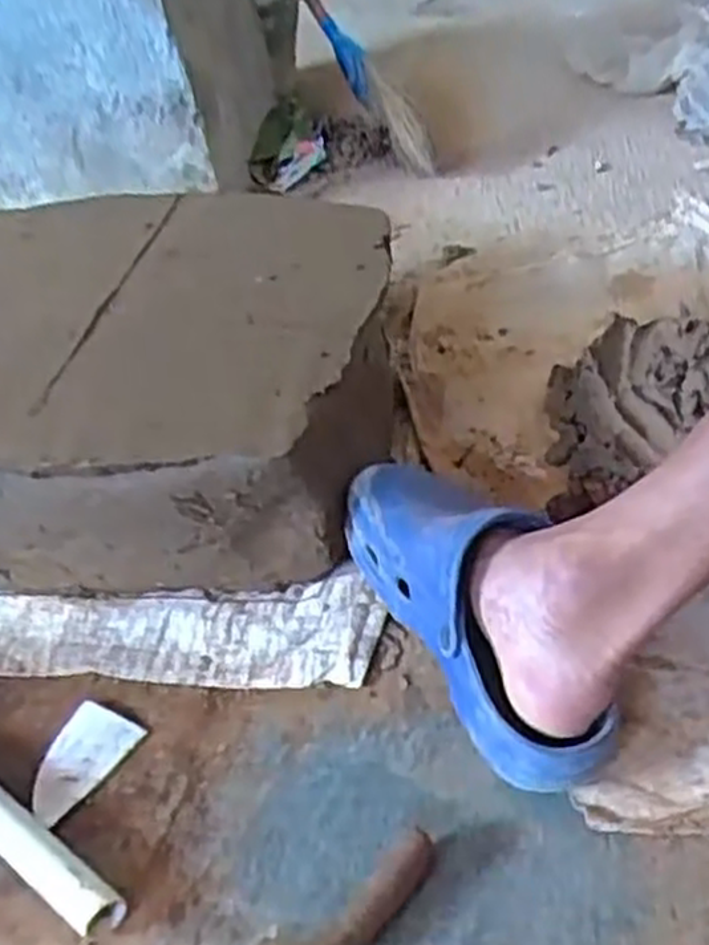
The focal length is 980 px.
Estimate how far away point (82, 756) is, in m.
0.628
